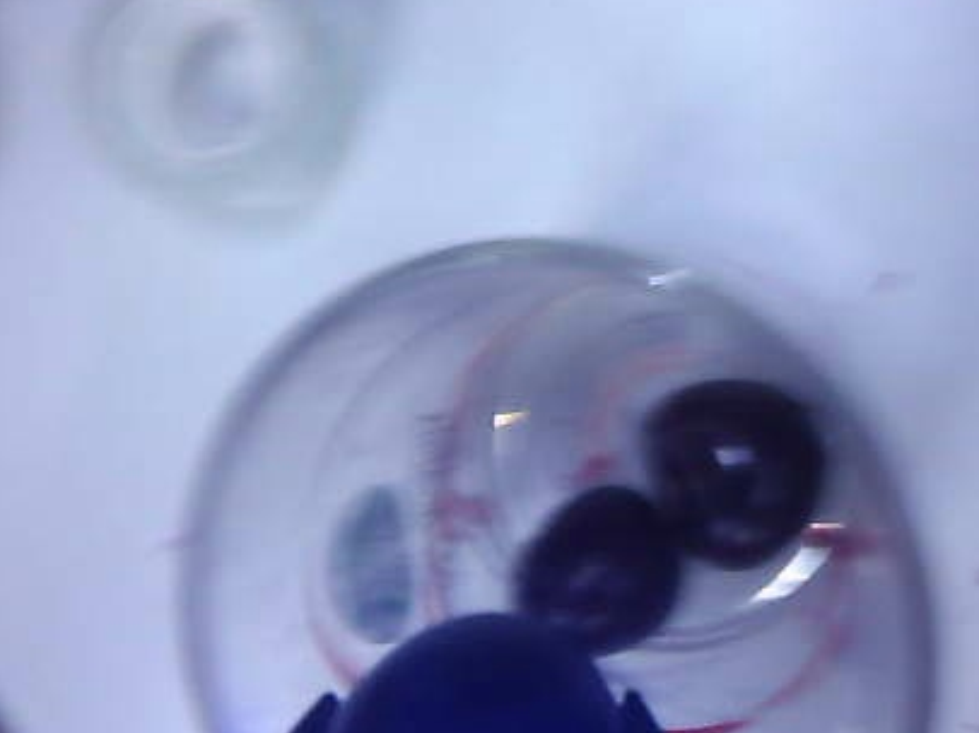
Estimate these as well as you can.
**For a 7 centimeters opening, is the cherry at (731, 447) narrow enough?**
Yes

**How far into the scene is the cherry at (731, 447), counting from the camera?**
Somewhere near 0.180 meters.

